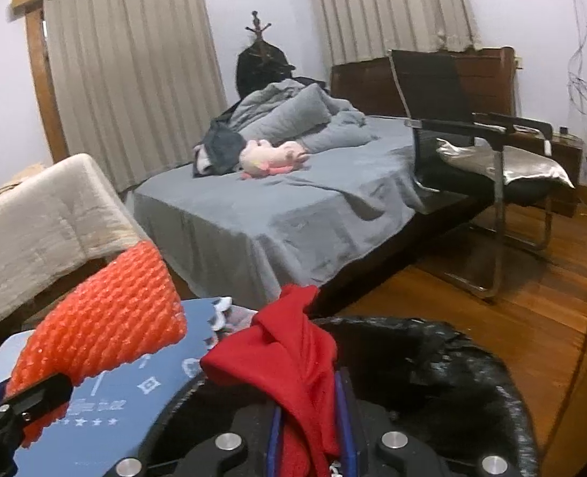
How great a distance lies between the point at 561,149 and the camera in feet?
4.968

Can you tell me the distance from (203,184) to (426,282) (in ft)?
3.676

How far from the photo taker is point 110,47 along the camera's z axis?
211.8cm

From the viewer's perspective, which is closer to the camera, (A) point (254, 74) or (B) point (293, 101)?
(B) point (293, 101)

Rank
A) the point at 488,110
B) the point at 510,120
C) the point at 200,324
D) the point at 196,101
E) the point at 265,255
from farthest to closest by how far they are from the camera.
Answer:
the point at 196,101
the point at 488,110
the point at 510,120
the point at 265,255
the point at 200,324

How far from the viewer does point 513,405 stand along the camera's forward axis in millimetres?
188

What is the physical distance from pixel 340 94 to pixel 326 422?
3359mm

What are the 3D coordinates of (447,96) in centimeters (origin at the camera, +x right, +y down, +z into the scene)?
(64.3, -64.1, 122.4)

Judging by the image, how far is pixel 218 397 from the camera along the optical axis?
1.027 ft

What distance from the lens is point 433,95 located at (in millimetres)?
1189

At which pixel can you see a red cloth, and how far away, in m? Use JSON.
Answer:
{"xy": [304, 411], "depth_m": 0.085}

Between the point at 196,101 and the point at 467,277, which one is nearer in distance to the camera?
the point at 467,277

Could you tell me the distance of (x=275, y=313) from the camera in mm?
134

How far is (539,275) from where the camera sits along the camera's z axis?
44.09 inches

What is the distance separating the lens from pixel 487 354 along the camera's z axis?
240 millimetres

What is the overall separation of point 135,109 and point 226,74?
0.957 m

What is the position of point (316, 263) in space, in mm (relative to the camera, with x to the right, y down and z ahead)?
(70, 78, 1028)

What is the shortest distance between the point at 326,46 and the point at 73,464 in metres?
3.489
